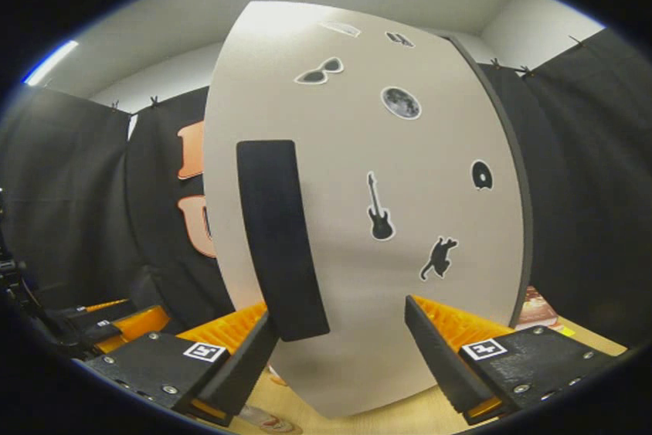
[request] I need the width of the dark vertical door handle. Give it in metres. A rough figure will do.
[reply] About 0.03 m.
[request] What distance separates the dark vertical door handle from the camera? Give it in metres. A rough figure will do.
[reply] About 0.12 m.
